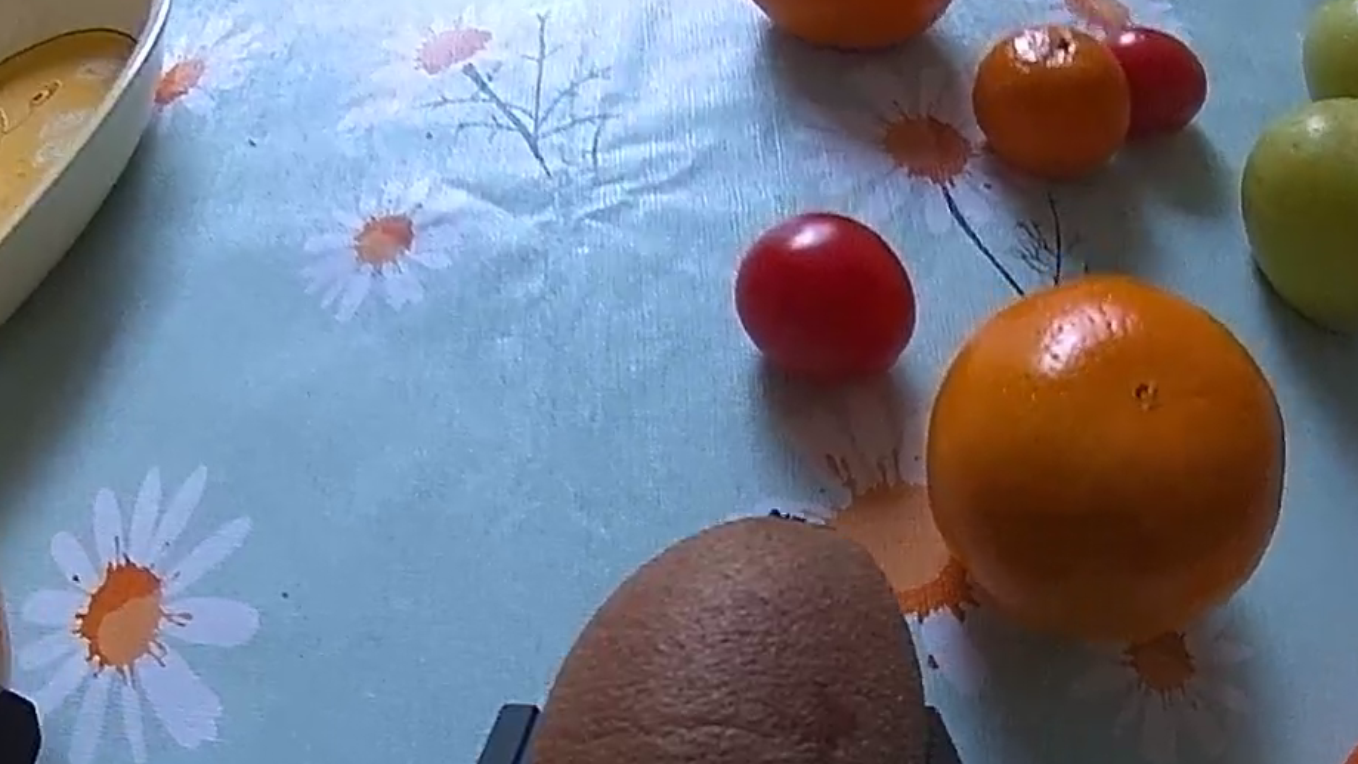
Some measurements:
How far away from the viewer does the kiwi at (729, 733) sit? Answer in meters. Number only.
0.092

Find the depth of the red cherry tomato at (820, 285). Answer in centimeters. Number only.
15.4

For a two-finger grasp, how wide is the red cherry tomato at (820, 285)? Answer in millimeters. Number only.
32

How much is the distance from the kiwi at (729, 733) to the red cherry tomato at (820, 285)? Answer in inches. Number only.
3.5

